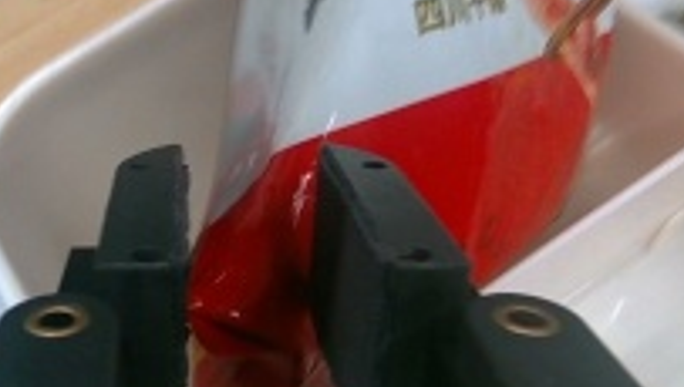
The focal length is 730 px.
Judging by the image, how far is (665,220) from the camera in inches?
7.33

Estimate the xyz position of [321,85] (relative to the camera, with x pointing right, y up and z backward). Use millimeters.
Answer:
(-4, 17, -117)

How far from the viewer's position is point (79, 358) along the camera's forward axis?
2.59 inches

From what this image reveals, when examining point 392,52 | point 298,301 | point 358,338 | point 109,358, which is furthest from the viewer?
point 392,52

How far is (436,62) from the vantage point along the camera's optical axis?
14.0 centimetres

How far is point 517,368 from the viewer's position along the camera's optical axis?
0.232 ft

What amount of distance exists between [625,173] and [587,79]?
0.132 feet

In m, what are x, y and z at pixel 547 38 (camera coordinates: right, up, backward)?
(0.040, 0.030, -0.158)

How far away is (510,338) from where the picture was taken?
0.075 meters

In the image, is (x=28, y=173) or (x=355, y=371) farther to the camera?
(x=28, y=173)

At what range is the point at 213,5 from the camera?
138 mm

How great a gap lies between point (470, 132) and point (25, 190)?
8.3 cm

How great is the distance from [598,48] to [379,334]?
109mm

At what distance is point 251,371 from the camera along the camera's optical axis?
11.5cm

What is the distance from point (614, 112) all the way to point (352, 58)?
0.092 meters

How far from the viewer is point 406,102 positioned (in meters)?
0.136

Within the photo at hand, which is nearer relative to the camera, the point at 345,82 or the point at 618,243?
the point at 345,82

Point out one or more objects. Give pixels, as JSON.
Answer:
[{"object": "red pouch", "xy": [402, 156]}]
